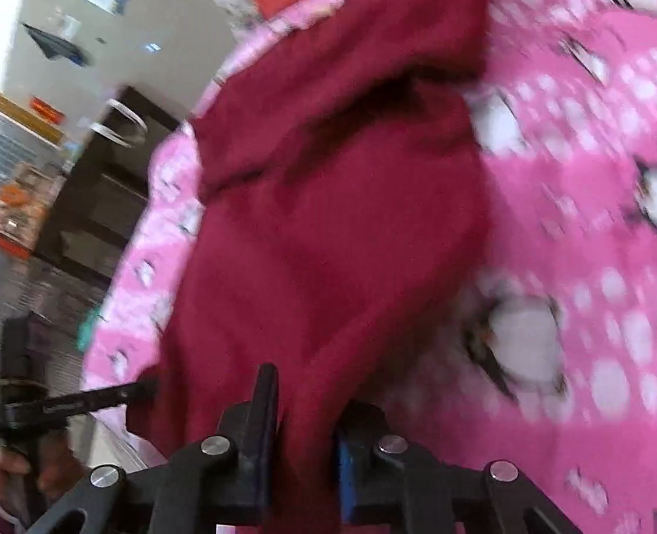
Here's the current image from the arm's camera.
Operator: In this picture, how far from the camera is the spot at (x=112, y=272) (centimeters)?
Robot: 213.4
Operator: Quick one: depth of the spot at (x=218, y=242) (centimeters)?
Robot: 33.5
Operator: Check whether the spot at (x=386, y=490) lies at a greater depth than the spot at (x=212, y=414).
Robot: No.
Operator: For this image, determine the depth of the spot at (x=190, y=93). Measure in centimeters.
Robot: 167.5
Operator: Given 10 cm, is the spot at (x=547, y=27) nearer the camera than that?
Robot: No.
